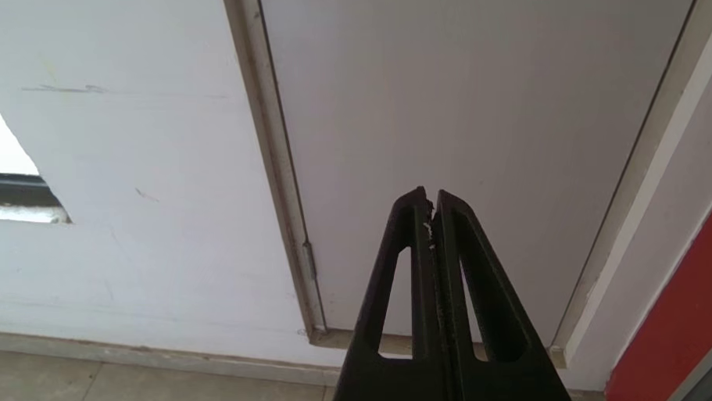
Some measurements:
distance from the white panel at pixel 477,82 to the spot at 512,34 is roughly 0.073m
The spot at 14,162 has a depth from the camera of 0.966m.
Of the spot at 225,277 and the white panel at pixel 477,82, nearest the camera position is the white panel at pixel 477,82.
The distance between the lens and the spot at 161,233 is 0.921m.
